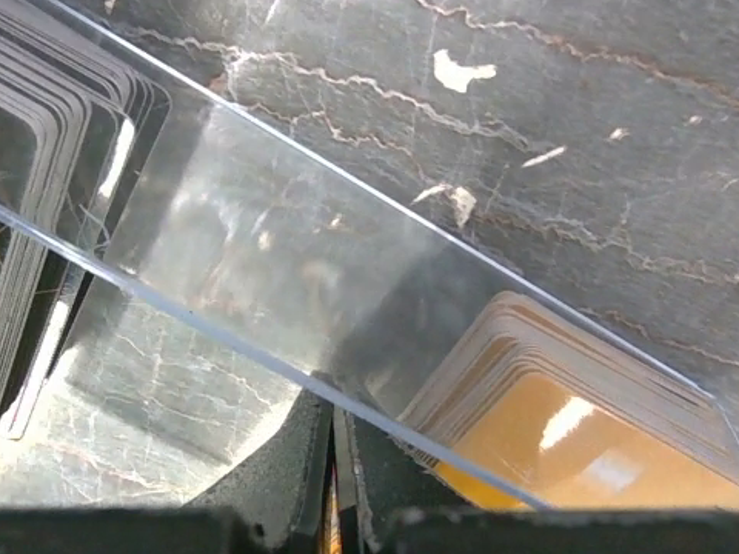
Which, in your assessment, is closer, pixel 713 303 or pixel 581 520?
pixel 581 520

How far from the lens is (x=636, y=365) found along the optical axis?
0.139 metres

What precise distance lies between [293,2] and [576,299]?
0.080 m

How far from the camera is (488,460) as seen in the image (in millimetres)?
123

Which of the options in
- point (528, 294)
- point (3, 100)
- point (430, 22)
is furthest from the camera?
point (528, 294)

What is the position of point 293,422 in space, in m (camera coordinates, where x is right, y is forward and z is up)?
(-0.013, 0.110, -0.024)

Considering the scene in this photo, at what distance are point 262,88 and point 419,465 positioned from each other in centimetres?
7.5

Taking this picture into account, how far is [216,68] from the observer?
0.125 metres

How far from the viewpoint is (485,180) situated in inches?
5.10

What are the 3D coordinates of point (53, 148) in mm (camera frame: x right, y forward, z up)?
(-47, 97, 19)

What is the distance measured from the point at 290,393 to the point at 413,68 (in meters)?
0.080

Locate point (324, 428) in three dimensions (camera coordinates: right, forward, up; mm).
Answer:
(-8, 107, -25)

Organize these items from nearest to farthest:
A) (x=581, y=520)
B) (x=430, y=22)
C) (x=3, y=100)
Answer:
(x=581, y=520) < (x=3, y=100) < (x=430, y=22)

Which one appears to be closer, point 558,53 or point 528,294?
point 558,53

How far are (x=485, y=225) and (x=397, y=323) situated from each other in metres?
0.029

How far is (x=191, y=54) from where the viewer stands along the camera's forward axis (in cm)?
12.4

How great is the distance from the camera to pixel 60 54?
111 millimetres

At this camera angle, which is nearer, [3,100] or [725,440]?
[3,100]

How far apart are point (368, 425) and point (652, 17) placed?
0.269 feet

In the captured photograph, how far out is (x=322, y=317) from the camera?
0.148 metres

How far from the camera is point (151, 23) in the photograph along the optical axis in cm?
12.2

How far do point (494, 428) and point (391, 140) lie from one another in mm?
57

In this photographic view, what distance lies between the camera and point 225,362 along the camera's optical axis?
157 mm
